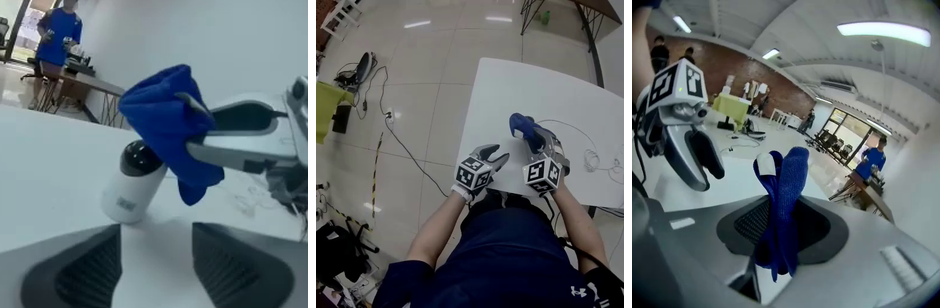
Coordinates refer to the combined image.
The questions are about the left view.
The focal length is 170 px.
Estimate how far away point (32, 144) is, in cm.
28.3
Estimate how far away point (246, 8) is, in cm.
102.0
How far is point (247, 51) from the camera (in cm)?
101.7
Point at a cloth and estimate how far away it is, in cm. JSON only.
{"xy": [172, 120], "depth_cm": 13.0}
